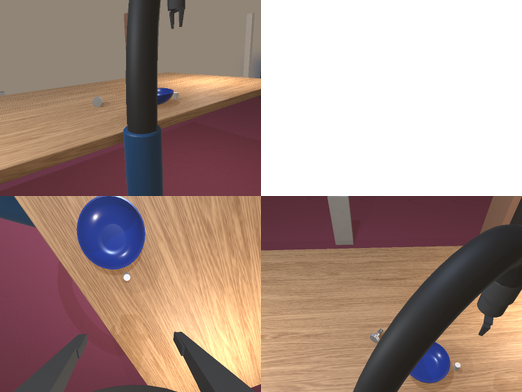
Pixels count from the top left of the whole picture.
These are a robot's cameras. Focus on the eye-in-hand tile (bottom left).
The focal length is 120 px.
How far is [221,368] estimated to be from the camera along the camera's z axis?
71 mm

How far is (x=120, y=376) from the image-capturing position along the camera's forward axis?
1.376 m

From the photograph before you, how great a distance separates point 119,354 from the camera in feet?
4.196

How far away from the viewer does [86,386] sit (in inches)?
55.35

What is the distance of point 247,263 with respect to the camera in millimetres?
369

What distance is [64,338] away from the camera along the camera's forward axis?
1187 mm

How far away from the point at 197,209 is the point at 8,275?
1.311 m

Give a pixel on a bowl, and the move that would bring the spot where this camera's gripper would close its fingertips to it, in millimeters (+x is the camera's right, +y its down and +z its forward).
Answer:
[110,232], offset (-51, -199, 214)

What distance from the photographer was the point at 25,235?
89.1 cm

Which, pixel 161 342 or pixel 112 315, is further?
pixel 161 342

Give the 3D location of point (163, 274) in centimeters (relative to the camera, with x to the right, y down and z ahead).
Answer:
(9.8, -5.9, 36.9)

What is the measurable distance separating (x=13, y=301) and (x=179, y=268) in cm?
132.9

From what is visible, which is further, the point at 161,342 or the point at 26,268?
the point at 26,268

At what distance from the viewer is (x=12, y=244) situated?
2.976ft

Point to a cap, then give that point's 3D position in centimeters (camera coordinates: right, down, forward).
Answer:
[126,277], at (-1.1, -4.7, 34.0)

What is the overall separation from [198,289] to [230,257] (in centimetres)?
12.4

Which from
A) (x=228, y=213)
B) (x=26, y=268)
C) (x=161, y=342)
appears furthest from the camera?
(x=26, y=268)

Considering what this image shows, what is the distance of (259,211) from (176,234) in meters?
0.224

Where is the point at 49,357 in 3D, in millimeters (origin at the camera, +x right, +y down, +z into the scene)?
(-825, 649, 1253)
